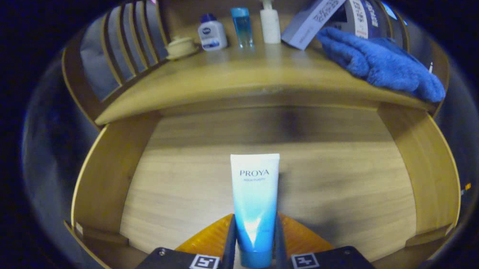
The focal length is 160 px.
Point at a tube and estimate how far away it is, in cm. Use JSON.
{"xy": [254, 167], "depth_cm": 12.1}
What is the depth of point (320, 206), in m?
0.18
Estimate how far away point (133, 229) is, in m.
0.16
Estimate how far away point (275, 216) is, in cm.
12.8
